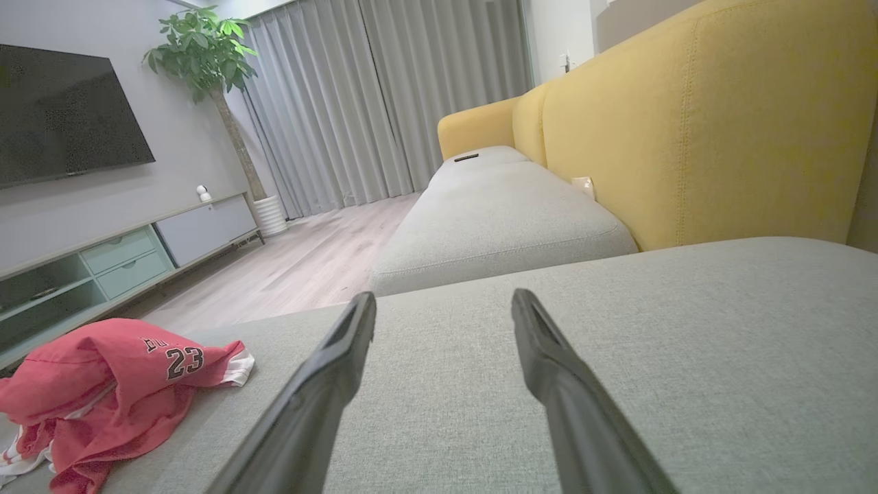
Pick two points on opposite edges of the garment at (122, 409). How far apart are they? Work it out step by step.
Real size: about 12.3 cm
Edge pixels: (67, 335), (152, 450)
Size in pixels = sqrt((152 - 67)^2 + (450 - 335)^2) = 143 px
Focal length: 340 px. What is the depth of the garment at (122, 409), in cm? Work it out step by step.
Distance = focal length * real size / size in pixels = 340 * 12.3 / 143 = 29.2 cm
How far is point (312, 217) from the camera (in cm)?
387.9
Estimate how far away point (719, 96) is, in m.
0.468
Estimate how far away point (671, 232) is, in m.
0.581
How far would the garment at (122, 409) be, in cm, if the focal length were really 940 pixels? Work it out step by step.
Distance = focal length * real size / size in pixels = 940 * 12.3 / 143 = 80.9 cm
